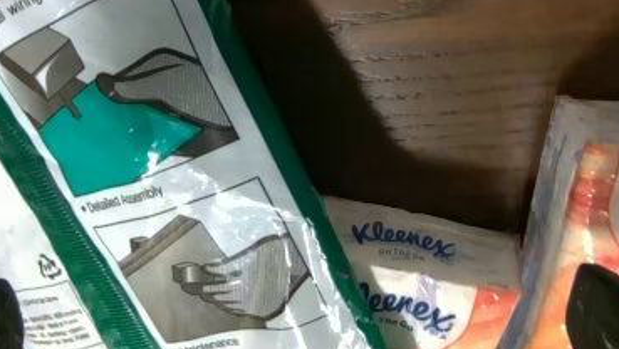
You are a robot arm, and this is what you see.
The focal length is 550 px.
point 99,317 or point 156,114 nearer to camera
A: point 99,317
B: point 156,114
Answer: B
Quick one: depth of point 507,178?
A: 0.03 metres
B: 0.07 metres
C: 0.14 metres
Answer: C
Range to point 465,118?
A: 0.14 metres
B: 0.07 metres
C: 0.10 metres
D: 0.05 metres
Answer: A
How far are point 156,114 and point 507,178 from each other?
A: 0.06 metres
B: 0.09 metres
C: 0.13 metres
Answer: B
